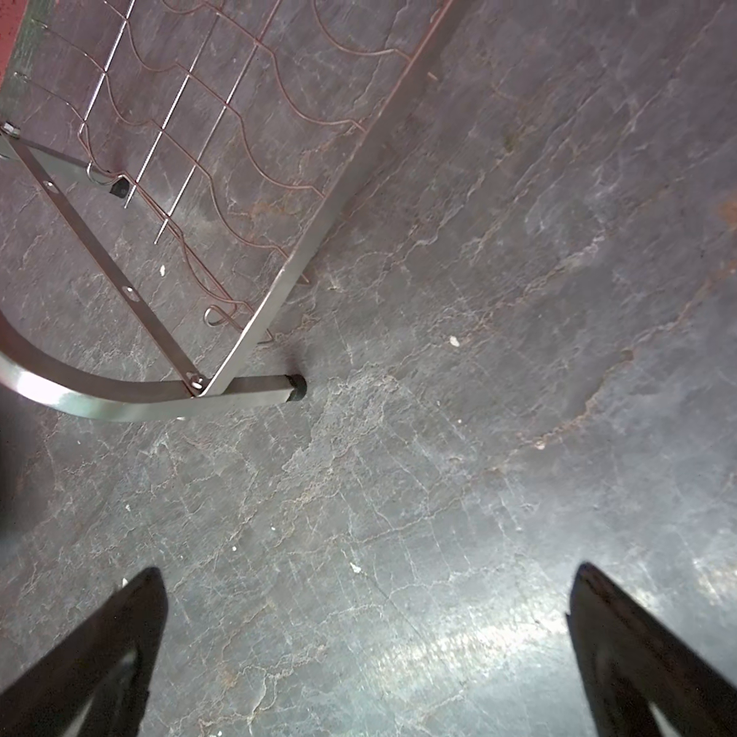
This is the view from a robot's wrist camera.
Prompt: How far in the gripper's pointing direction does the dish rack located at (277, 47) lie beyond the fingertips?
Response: 27 cm

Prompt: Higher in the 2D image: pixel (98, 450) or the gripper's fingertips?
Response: pixel (98, 450)

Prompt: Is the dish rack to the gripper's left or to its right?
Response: left

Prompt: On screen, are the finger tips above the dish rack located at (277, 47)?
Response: no

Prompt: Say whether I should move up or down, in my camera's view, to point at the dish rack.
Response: up

